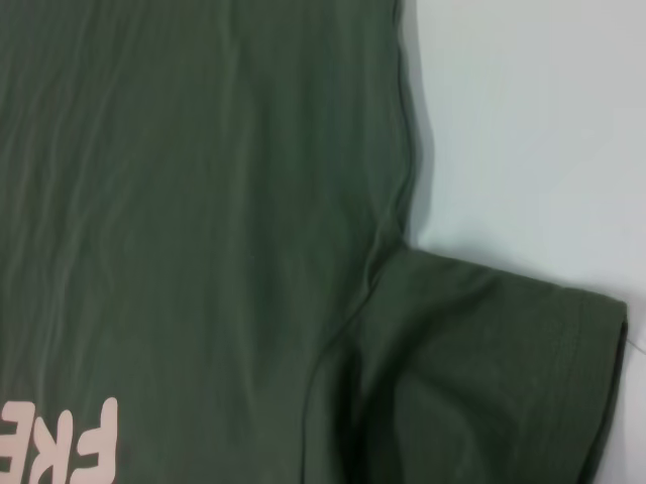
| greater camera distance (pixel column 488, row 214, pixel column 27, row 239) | pixel column 27, row 239 |
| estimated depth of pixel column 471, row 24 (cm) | 28.7 |
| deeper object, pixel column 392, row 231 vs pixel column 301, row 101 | pixel column 301, row 101 |
